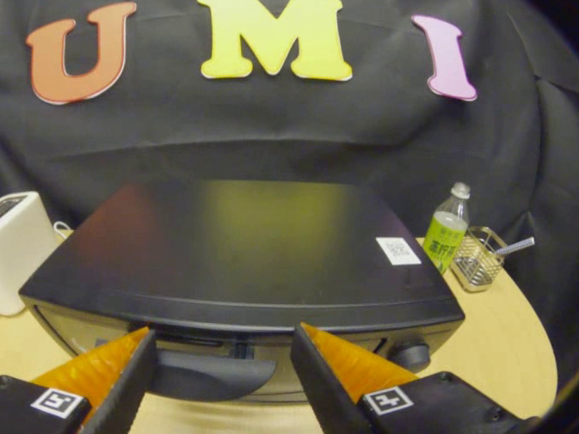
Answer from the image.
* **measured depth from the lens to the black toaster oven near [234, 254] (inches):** 7
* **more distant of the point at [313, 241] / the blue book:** blue book not found
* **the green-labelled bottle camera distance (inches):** 15
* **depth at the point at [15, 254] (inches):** 10
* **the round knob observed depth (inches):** 6
